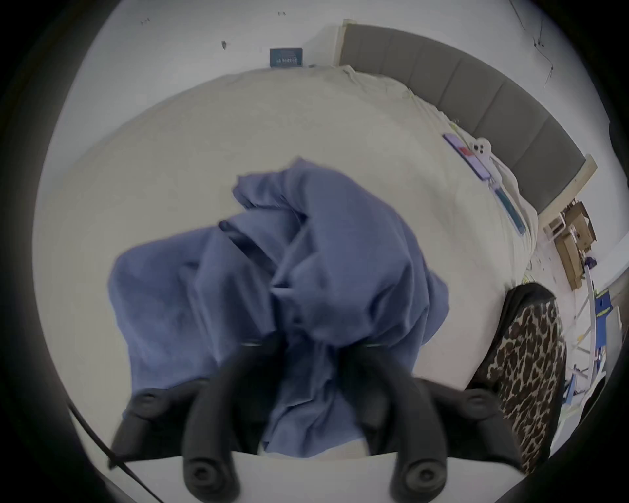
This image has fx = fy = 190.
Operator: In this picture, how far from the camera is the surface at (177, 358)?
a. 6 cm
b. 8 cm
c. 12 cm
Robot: c
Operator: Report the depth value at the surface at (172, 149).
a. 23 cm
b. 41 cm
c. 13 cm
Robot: a
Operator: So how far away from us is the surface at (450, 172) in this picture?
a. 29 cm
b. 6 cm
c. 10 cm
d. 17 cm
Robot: a
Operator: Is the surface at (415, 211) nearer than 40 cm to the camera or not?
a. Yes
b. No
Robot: a
